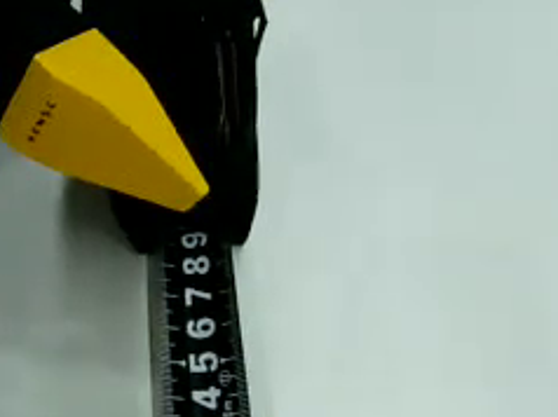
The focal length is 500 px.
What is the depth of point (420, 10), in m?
0.234
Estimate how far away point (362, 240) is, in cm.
16.9
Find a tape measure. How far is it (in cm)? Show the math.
Position in the image: (200, 378)
Endpoints: (155, 399), (246, 391)
Apparent size = √((246 - 155)² + (399 - 391)²) = 91 px
True size ≈ 2.3 cm
Distance from the camera = focal length · true size / apparent size = 500 · 2.3 / 91 = 12.6 cm
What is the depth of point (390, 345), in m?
0.149
